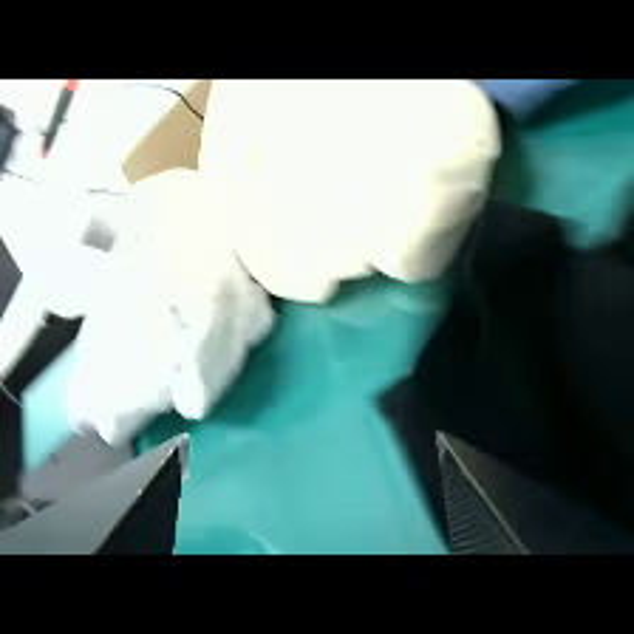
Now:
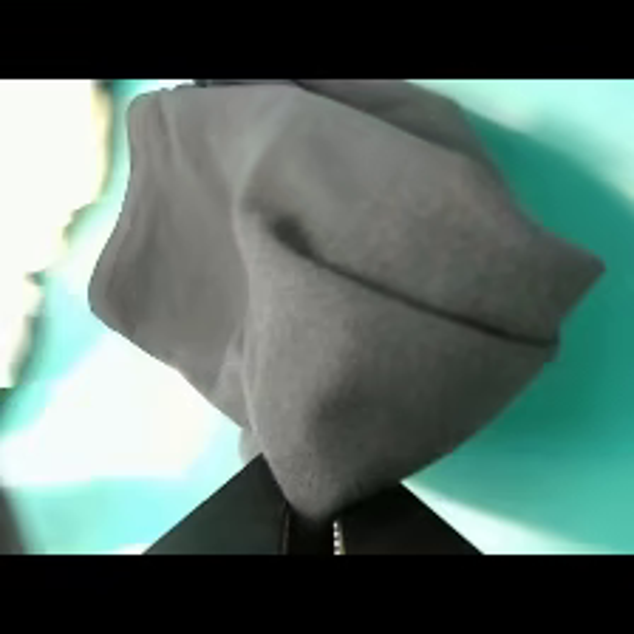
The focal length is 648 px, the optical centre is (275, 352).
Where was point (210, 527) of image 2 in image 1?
on the gripper
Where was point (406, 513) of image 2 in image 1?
on the gripper
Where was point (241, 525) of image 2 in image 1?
on the gripper
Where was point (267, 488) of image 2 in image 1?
on the gripper
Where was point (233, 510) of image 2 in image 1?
on the gripper
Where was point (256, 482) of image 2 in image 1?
on the gripper
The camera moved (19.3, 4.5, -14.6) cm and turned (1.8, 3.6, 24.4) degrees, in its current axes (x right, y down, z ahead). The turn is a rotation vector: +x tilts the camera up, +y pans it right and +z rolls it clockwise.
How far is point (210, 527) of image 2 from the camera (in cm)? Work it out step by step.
Same point in image 1: it moves with the camera, so can't triangulate
Estimated depth ≈ 11.5 cm
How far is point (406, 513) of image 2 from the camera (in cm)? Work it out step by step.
Same point in image 1: it moves with the camera, so can't triangulate
Estimated depth ≈ 11.9 cm
